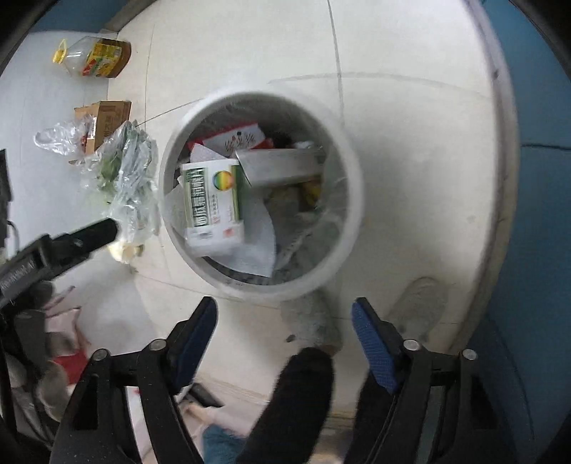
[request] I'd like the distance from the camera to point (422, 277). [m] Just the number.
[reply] 0.416
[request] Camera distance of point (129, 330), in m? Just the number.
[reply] 0.796
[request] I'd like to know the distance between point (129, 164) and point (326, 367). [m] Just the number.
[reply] 0.762
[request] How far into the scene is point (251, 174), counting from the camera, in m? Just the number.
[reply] 0.233
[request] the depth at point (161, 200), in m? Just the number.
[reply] 0.251
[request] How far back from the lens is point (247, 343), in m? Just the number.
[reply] 0.677
